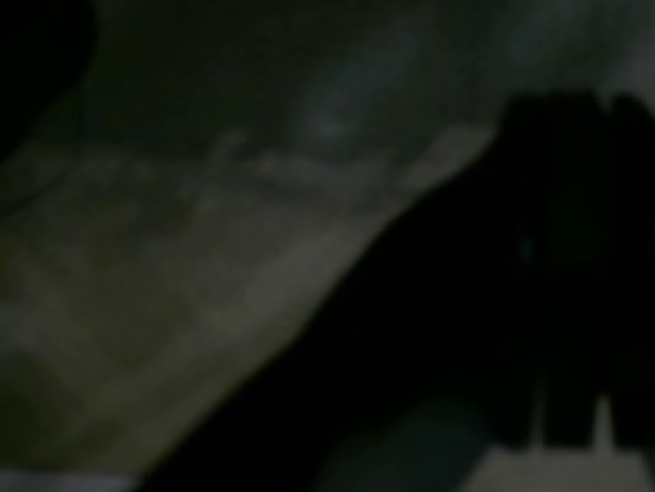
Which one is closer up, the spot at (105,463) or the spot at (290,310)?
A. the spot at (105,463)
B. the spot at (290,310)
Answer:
B
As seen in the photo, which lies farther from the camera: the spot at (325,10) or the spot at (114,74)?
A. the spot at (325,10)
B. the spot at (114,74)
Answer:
B
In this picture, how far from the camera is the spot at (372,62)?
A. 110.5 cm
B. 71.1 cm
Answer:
B
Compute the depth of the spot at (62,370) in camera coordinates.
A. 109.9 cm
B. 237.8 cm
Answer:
A
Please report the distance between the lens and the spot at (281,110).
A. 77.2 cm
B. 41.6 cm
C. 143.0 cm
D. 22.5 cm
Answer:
A
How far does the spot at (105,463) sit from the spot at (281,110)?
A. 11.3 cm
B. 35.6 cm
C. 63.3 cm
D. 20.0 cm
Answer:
C
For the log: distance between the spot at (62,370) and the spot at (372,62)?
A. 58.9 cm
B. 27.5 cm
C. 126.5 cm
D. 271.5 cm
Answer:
A
